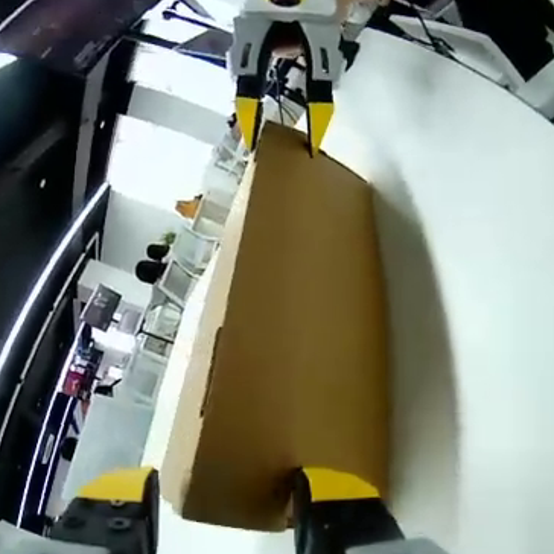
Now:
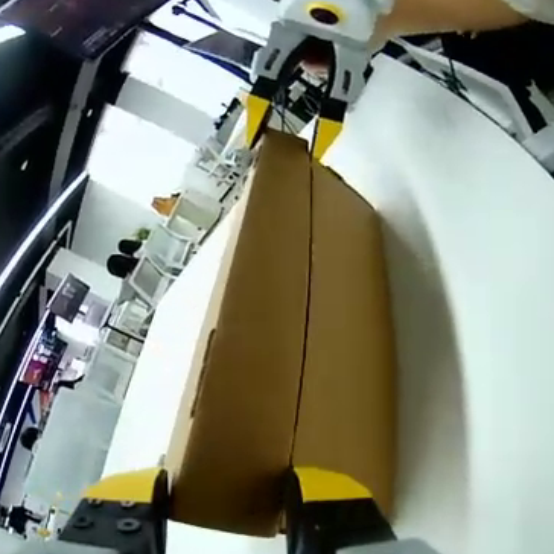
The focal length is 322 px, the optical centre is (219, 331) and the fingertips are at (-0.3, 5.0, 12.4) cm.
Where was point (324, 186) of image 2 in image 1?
[317, 171]
